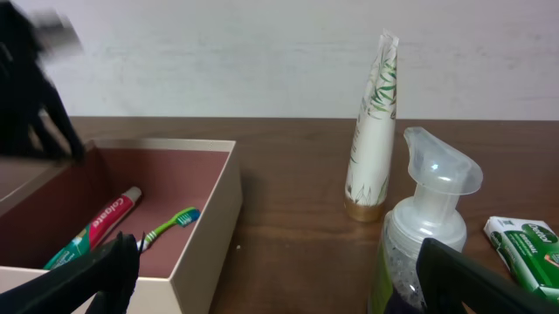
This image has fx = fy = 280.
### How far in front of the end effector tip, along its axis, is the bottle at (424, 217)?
~0.060 meters

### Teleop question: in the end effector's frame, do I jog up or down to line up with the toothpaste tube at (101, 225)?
down

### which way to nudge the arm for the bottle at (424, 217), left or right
right

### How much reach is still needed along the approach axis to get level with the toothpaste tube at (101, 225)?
~0.185 meters

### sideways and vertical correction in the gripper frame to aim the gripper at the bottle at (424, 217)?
right by 0.083 meters, down by 0.028 meters

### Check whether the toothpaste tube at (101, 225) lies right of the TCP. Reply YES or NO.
NO

